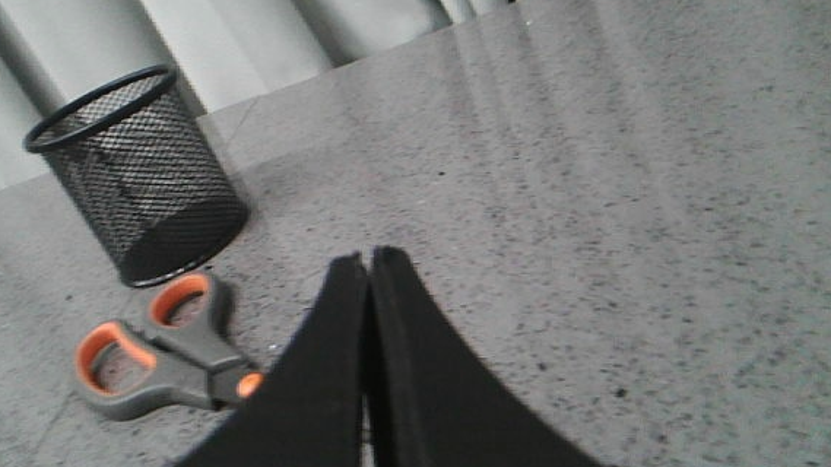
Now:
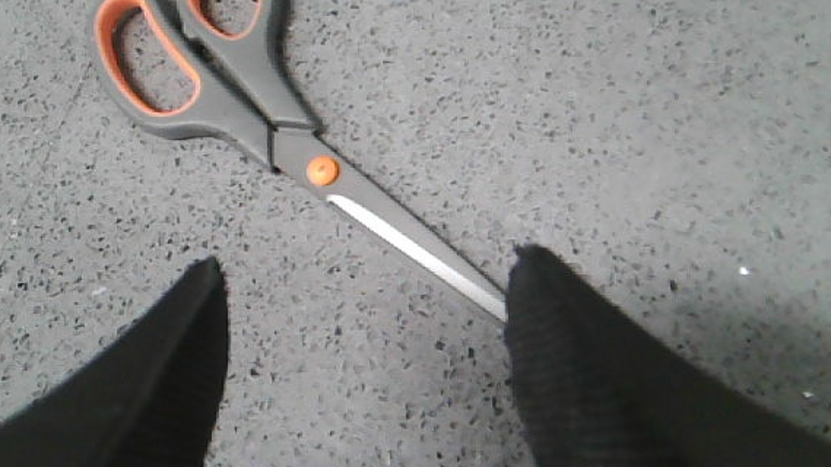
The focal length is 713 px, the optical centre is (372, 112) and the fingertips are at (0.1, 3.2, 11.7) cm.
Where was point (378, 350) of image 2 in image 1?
out of view
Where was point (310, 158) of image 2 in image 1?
[240, 378]
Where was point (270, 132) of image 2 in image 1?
[209, 376]
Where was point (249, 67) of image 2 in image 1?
[193, 338]
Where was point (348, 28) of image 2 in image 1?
[276, 300]
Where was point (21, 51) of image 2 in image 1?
[15, 405]
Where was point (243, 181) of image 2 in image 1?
[189, 427]
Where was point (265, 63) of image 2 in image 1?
[206, 332]
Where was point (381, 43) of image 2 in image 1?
[302, 299]
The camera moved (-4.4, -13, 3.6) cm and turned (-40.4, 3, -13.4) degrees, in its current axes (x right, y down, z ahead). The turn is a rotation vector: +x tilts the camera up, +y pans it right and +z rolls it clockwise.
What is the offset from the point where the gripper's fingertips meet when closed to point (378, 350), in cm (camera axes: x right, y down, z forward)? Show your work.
Match in image 1: out of view, so can't triangulate
Depth ≈ 21.0 cm
Right of the camera = (x - centre x) * depth / focal length = (378 - 372) * 21.0 / 713 = 0.2 cm
Down from the camera = (y - centre y) * depth / focal length = (350 - 112) * 21.0 / 713 = 7.0 cm
From the fingertips = (right, down, depth) - fingertips = (0.2, 7.0, 21.0) - (0.1, 3.2, 11.7) = (0.1, 3.8, 9.3) cm
Between the fingers? no
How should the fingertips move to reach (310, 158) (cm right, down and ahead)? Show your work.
Match in image 1: (240, 378)
Lens distortion: small
With the camera's turn undone = (240, 378) rotated by (40.4, -3, 13.4) degrees = (200, -187)
Disparity in y = -187 - 158 = -345 px
Pixels from centre = -187 - 112 = -299 px
Depth = (focal length * move down - pixels from centre * move ahead) / disparity = (713 * (-13) - (-299) * 3.6) / (-345) = (-9269 - (-1076.4)) / (-345) = -8192.6 / (-345) = 23.7 cm
Right of the camera = (x - centre x) * depth / focal length = (310 - 372) * 23.7 / 713 = -2.1 cm
Down from the camera = (y - centre y) * depth / focal length = (158 - 112) * 23.7 / 713 = 1.5 cm
From the fingertips = (right, down, depth) - fingertips = (-2.1, 1.5, 23.7) - (0.1, 3.2, 11.7) = (-2.2, -1.7, 12.0) cm
Between the fingers? no
